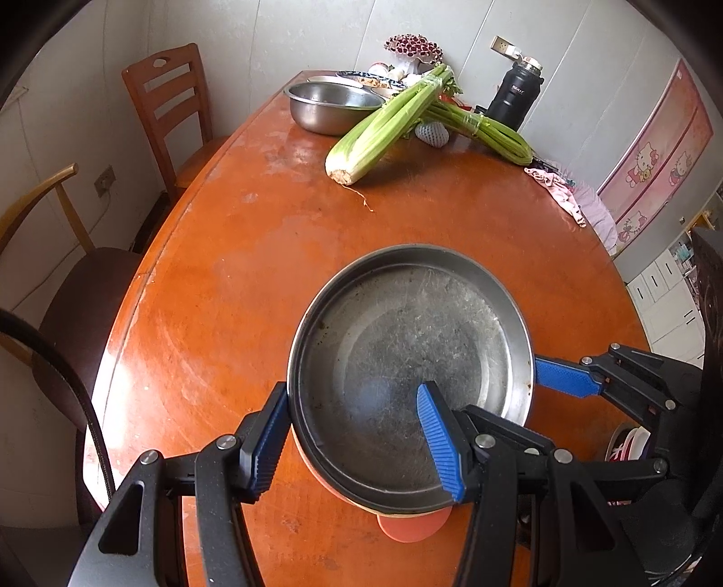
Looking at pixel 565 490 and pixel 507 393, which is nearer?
pixel 565 490

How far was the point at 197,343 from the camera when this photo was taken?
175 millimetres

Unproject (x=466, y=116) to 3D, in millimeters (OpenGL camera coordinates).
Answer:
(208, 384, -404)

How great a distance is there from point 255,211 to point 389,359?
0.205 metres

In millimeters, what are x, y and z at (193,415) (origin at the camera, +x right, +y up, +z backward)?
(-108, -65, -150)

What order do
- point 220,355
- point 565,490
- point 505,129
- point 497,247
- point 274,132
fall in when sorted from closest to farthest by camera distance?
point 565,490 → point 220,355 → point 497,247 → point 274,132 → point 505,129

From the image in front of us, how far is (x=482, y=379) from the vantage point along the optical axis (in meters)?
0.151

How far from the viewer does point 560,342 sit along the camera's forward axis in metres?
0.260

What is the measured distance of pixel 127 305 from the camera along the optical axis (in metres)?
0.172

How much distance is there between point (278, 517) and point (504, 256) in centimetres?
35.0

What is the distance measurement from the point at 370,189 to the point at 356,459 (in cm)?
29.0

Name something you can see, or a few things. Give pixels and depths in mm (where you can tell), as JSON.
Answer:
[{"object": "black flask", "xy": [515, 95]}, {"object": "orange table", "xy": [217, 280], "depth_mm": 204}, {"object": "steel bowl", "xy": [330, 104], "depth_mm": 301}, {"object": "pink cloth", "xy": [556, 190], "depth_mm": 488}, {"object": "round steel plate", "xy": [416, 357], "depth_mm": 147}]

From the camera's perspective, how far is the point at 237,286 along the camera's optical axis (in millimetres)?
206

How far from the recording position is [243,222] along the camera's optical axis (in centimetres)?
24.1

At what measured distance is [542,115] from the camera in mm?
800

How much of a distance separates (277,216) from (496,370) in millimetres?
233

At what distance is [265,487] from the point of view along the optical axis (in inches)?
2.86

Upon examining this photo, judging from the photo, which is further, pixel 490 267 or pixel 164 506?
pixel 490 267
